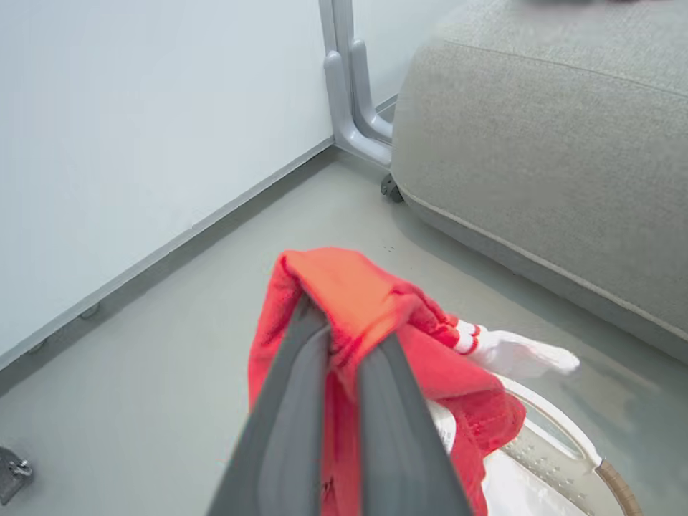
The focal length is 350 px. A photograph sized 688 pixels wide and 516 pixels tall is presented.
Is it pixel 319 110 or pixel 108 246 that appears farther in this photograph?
pixel 319 110

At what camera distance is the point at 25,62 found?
36.3 cm

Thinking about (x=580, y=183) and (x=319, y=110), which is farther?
(x=319, y=110)

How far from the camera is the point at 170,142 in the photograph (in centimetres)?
52.3

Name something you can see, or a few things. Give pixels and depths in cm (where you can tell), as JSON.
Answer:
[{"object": "pale wall", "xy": [85, 107], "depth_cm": 42.5}, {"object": "red cloth", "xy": [365, 294]}, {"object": "grey frame post", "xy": [351, 92], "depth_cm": 74.1}]

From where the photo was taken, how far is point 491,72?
376 millimetres

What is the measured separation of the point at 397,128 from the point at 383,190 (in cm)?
21.5

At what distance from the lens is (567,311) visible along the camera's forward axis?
0.527 m

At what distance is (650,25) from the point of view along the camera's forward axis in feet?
1.032

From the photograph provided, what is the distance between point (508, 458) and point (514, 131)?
1.131 ft

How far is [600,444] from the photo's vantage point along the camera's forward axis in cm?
41.4

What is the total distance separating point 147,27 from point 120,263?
0.348 m

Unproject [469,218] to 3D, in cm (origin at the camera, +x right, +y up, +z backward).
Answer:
(17.3, 5.5, -48.6)

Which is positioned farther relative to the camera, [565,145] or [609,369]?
[609,369]

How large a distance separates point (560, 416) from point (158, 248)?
60.8cm

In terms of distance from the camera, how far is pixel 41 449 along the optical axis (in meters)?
0.469

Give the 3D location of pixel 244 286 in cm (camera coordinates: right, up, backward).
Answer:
(-18.2, -5.1, -63.0)

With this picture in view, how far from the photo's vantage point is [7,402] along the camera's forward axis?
0.520 m
